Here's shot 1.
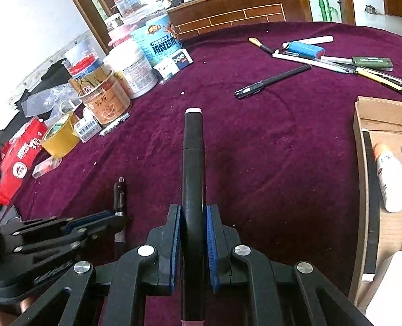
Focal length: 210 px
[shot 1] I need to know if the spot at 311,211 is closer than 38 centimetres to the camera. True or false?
True.
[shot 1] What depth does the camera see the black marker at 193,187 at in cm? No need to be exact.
12 centimetres.
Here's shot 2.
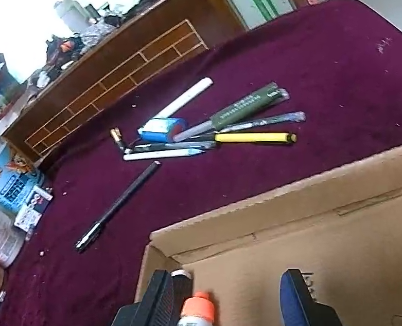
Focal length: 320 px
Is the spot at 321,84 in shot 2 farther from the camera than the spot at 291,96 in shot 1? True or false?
True.
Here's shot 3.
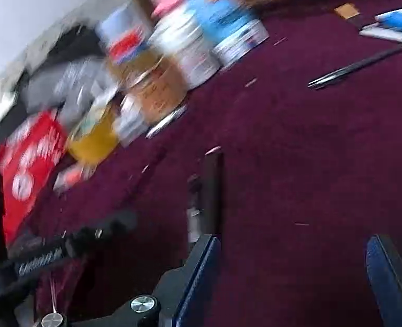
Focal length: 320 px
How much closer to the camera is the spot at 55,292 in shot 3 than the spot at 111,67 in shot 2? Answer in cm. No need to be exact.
76 centimetres.
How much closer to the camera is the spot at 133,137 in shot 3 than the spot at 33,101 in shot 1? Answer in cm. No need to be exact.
36 centimetres.
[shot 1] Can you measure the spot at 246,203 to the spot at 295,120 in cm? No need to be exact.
12 centimetres.
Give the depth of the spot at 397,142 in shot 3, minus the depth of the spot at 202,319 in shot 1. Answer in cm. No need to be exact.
16 centimetres.
